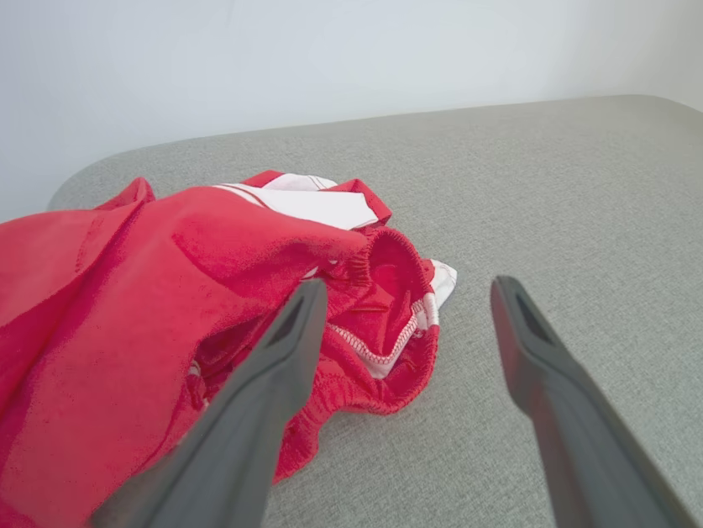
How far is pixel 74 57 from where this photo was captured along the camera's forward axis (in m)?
0.403

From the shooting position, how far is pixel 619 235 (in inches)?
13.77

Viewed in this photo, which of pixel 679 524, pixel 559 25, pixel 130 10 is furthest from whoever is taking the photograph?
pixel 559 25

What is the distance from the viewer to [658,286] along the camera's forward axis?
1.005 feet

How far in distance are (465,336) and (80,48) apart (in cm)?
43.2

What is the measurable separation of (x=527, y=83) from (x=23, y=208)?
693mm

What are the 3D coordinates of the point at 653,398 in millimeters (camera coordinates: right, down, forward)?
(187, 83, 233)

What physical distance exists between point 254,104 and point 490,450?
44.3cm

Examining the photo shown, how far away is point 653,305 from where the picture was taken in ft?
0.953

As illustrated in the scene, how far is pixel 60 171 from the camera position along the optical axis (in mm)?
477

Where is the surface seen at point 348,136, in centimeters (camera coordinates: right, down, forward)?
(0.0, -13.4, 44.1)

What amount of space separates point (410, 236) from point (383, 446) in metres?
0.167

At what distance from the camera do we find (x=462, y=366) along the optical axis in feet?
0.795

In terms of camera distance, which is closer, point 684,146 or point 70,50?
point 70,50

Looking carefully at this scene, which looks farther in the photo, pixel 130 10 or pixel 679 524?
pixel 130 10

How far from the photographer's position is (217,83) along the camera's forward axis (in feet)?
1.531

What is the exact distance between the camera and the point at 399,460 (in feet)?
0.660

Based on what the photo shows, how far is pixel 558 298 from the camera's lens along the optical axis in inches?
11.31

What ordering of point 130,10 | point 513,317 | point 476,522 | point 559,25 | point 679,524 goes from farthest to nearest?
point 559,25 > point 130,10 > point 476,522 > point 513,317 > point 679,524

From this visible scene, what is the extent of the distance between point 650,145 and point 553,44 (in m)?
0.209

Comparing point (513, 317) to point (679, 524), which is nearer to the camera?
point (679, 524)

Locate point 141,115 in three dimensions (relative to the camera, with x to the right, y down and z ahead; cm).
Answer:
(-22.3, -15.9, 46.2)

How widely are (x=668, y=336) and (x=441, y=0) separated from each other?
438 millimetres
